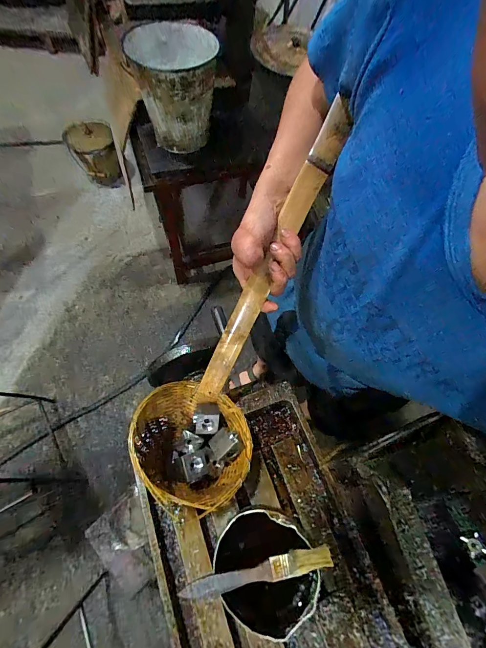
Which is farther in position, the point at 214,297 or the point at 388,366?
the point at 214,297

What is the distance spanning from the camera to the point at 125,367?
1.36 m

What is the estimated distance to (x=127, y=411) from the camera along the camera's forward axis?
126.0 centimetres

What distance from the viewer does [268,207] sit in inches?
13.68

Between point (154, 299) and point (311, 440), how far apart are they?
118.5 cm

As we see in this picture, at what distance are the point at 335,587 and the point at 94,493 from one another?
40.39 inches

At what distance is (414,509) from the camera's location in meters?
0.38

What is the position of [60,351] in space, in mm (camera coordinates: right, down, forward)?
(-831, 126, 1437)

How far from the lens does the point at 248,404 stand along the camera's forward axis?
17.71 inches

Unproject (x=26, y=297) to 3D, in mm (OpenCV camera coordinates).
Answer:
(-1014, -125, 1480)

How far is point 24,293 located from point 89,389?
610 mm

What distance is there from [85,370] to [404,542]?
1278 millimetres

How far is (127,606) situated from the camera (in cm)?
102.1

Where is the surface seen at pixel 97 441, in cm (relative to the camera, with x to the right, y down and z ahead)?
(-55.4, 44.6, 119.7)

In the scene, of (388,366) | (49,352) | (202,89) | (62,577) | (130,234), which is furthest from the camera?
(130,234)

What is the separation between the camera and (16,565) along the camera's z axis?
3.453ft

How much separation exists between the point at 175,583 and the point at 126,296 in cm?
122.1

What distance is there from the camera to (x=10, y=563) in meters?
1.05

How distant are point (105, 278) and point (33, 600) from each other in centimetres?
122.7

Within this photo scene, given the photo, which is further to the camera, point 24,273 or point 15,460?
point 24,273

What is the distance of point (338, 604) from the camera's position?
1.093 ft

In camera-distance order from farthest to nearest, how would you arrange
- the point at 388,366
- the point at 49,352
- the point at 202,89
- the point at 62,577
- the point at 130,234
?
the point at 130,234 > the point at 49,352 > the point at 62,577 > the point at 202,89 > the point at 388,366

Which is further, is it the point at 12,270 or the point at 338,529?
the point at 12,270
